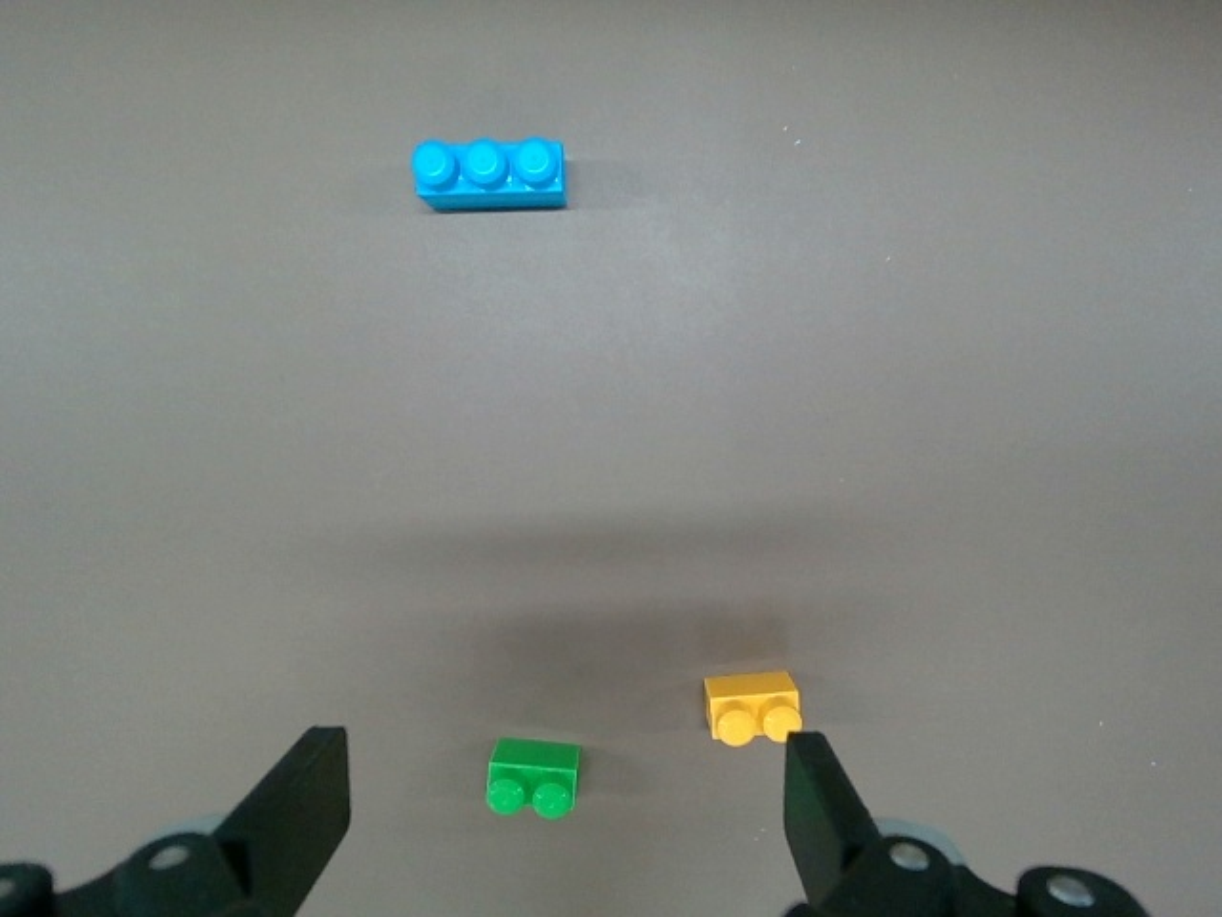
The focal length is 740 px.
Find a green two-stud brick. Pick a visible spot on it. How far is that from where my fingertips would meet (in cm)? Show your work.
Where the fingertips would meet: pixel (570, 746), depth ≈ 16.4 cm
Green two-stud brick: pixel (531, 772), depth ≈ 51.8 cm
Forward = object depth - fingertip depth = 51.8 - 16.4 = 35.4 cm
Right of the fingertips ≈ -4.9 cm
Down from the fingertips ≈ 15.2 cm
Total distance = sqrt(forward^2 + right^2 + down^2) = sqrt(35.4^2 + (-4.9)^2 + 15.2^2) = 38.8 cm
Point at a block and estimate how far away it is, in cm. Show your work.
Position in the image: (485, 172)
Opposite edges: (413, 173), (564, 173)
Size in the image = 564 - 413 = 151 px
Actual size ≈ 9.5 cm
Depth = focal length * actual size / size in the image = 740 * 9.5 / 151 = 46.6 cm
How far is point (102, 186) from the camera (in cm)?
50.5
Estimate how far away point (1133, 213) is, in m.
0.51
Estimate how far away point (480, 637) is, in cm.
54.6
